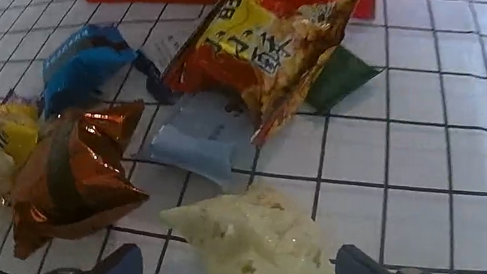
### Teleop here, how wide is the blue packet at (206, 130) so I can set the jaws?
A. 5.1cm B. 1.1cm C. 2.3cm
A

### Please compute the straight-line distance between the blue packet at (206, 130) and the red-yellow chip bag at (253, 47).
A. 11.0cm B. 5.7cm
B

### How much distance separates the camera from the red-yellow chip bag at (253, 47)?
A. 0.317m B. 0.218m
B

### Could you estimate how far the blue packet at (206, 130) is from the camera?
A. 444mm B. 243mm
B

